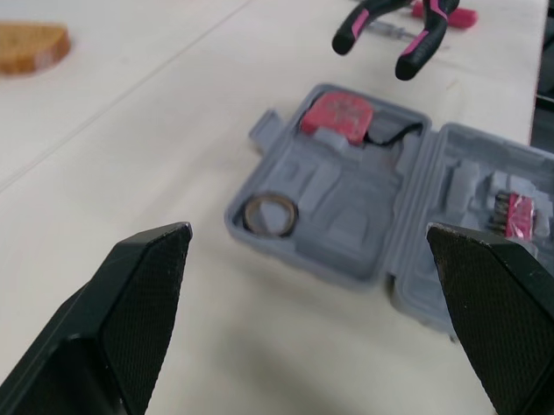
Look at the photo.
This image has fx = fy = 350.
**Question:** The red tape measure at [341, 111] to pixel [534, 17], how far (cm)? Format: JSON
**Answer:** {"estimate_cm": 43.0}

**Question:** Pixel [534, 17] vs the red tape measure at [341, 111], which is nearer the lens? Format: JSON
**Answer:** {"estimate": "red tape measure at [341, 111]"}

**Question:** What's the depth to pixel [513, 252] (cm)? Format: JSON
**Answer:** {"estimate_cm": 7.0}

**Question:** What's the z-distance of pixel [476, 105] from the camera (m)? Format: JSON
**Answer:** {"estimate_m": 0.374}

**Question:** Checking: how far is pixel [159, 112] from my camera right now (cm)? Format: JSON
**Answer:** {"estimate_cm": 35.2}

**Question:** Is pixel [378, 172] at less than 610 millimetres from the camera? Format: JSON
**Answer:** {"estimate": true}

